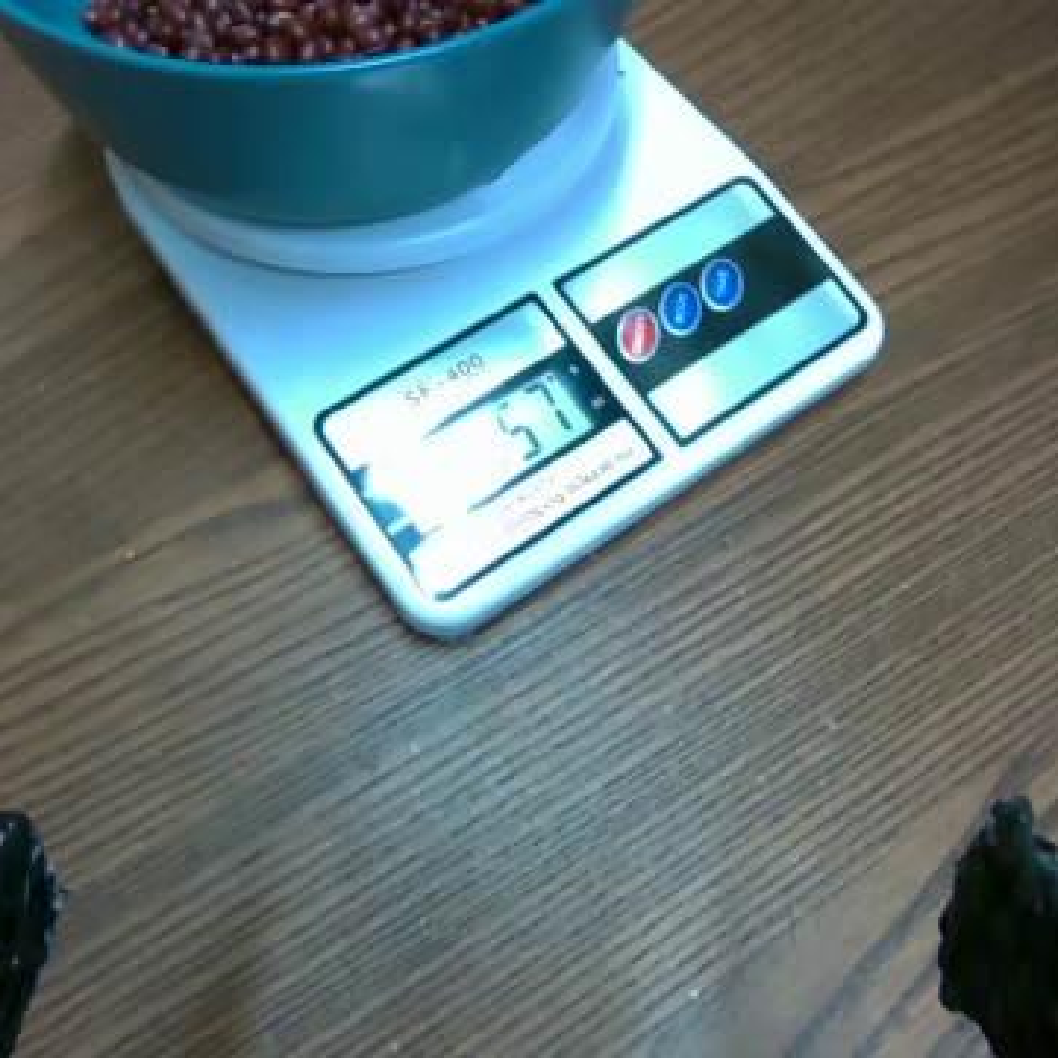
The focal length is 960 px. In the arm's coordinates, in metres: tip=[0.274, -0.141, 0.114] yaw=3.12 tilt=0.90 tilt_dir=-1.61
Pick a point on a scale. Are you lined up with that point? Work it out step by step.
Scale: pixel (518, 354)
Going straight down, the gripper lands at: (501, 932)
Gap right in the picture ≈ 0.003 m
Gap up in the picture ≈ 0.135 m
Picture right, in the arm's axes = (cos(yaw), sin(yaw)) = (cos(3.12), sin(3.12)) = (-1.000, 0.022)
Picture up, in the arm's axes = (-sin(yaw), cos(yaw)) = (-0.022, -1.000)
Move = gap right · picture right + gap up · picture up = 0.003 · (-1.000, 0.022) + 0.135 · (-0.022, -1.000) = (-0.006, -0.135) m
New position = tip + move = (0.274, -0.141) + (-0.006, -0.135) = (0.268, -0.276) m
Length of the move = √((-0.006)² + (-0.135)²) = 0.135 m
Lined up (within 0.02 m)? 0.135 ≥ 0.02, so no
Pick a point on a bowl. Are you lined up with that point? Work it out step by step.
Bowl: pixel (354, 142)
Going straight down, the gripper lands at: (501, 932)
Gap right in the picture ≈ -0.031 m
Gap up in the picture ≈ 0.138 m
Picture right, in the arm's axes = (cos(yaw), sin(yaw)) = (cos(3.12), sin(3.12)) = (-1.000, 0.022)
Picture up, in the arm's axes = (-sin(yaw), cos(yaw)) = (-0.022, -1.000)
Move = gap right · picture right + gap up · picture up = -0.031 · (-1.000, 0.022) + 0.138 · (-0.022, -1.000) = (0.028, -0.139) m
New position = tip + move = (0.274, -0.141) + (0.028, -0.139) = (0.302, -0.280) m
Length of the move = √(0.028² + (-0.139)²) = 0.142 m
Lined up (within 0.02 m)? 0.142 ≥ 0.02, so no
